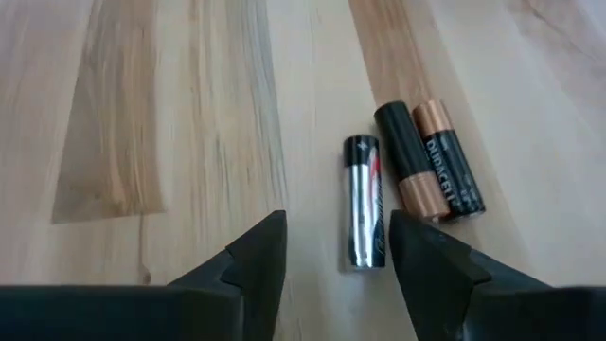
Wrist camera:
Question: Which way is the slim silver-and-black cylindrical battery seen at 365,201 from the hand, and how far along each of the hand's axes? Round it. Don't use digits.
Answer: one centimetre right, one centimetre up and zero centimetres forward

